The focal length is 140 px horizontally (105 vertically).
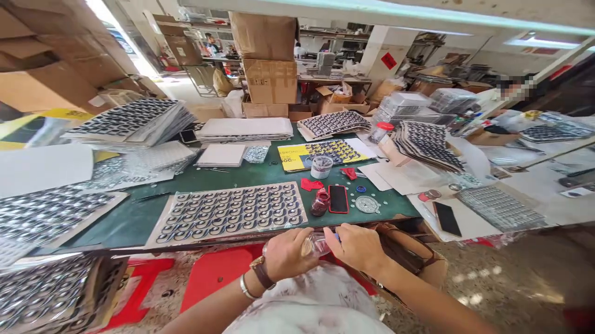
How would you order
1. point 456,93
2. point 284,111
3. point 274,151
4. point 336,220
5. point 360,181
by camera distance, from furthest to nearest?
point 284,111 > point 456,93 > point 274,151 > point 360,181 > point 336,220

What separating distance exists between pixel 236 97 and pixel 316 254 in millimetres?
2610

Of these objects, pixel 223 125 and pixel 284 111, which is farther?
pixel 284 111

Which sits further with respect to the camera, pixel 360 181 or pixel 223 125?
pixel 223 125

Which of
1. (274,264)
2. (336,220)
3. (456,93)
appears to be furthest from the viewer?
(456,93)

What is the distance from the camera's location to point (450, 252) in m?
1.297

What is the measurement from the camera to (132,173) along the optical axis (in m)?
0.715

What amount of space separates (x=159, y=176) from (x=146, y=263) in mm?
755

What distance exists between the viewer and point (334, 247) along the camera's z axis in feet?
0.878

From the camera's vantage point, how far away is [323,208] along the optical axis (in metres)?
0.509

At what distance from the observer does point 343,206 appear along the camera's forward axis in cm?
63.0

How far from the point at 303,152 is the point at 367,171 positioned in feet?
1.274

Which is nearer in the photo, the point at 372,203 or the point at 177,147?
the point at 372,203

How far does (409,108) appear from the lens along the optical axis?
0.998 metres

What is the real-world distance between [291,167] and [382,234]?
0.626 meters

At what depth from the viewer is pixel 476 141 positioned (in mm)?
1158

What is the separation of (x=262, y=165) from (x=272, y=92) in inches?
62.07

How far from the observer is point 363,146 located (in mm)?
944

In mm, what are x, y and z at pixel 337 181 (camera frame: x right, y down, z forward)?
(177, 112, 752)

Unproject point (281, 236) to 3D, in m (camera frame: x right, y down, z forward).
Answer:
(-0.047, 0.203, 0.308)

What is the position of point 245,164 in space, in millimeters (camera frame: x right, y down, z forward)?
(-325, -5, 806)

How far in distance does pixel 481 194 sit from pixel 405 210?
427 millimetres

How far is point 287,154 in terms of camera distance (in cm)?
84.1
